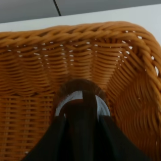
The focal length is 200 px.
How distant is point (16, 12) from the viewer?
0.32m

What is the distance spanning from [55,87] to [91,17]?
0.11m

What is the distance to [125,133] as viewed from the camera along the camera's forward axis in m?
0.10

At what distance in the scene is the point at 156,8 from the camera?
0.832ft

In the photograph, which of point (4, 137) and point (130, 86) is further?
point (4, 137)

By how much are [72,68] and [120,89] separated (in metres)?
0.05

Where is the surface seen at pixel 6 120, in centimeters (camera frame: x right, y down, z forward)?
(-8.3, 4.5, 22.8)

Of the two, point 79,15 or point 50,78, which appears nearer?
point 50,78

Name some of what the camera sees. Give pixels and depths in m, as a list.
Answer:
- basket (19, 64): 0.187 m

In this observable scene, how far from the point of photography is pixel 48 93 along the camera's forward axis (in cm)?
22.6

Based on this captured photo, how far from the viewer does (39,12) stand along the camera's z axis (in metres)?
0.32

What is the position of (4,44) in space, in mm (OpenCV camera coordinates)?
(-62, -30, 164)

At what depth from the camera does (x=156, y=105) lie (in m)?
0.14

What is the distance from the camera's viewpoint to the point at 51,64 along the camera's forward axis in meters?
0.19

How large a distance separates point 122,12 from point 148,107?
0.491 ft

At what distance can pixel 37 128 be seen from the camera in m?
0.10

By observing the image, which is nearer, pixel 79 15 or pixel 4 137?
pixel 4 137

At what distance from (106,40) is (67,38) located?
3.0 centimetres
